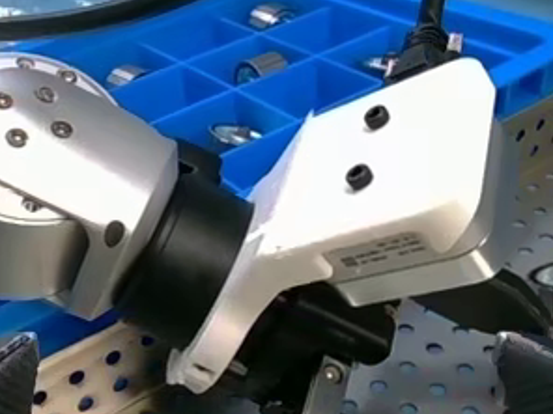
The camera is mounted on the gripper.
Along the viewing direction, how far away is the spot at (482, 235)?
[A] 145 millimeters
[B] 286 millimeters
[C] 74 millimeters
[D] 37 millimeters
[A]
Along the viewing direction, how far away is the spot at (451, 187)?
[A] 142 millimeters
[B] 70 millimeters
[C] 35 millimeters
[A]
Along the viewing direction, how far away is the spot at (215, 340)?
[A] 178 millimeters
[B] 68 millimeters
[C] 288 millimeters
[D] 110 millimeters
[A]
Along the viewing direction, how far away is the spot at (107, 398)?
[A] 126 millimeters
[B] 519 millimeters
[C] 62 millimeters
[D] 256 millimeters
[D]
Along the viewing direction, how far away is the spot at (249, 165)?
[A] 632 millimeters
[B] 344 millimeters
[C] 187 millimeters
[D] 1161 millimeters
[B]
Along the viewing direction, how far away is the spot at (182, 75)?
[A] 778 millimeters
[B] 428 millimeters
[B]
